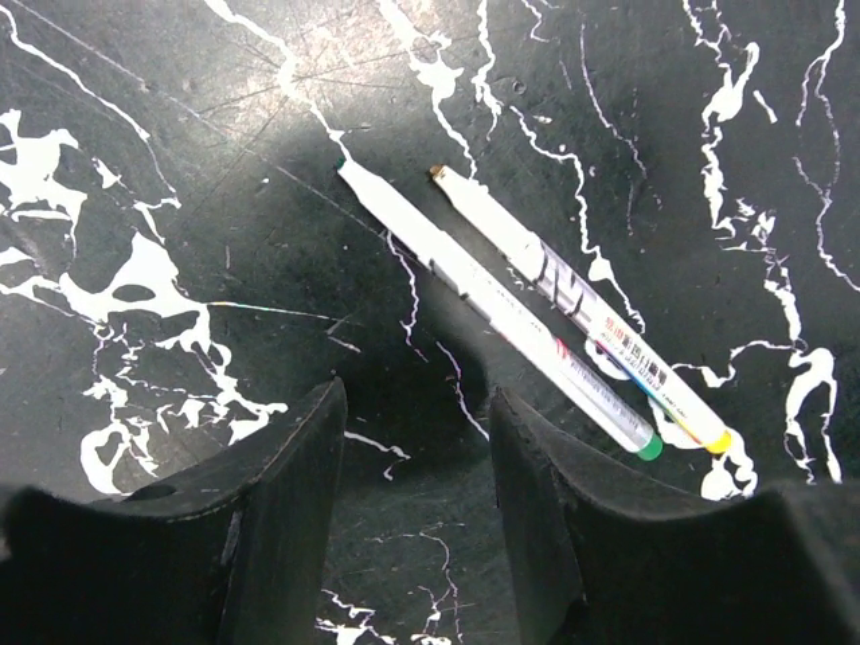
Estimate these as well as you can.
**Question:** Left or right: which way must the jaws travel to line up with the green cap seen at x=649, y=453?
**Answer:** Right.

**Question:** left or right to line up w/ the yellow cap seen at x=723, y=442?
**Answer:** Right.

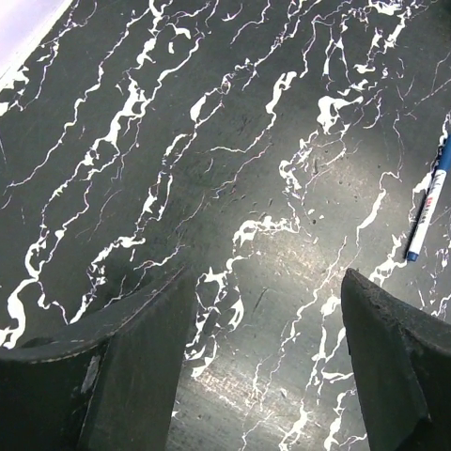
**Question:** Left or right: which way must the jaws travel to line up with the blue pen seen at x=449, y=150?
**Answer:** Right.

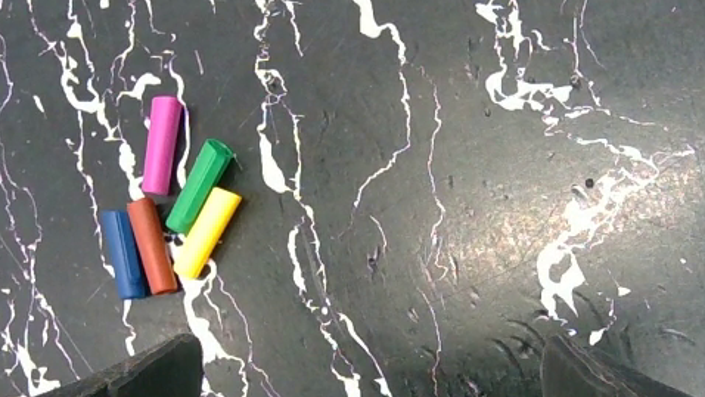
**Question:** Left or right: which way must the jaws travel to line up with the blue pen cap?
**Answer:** Left.

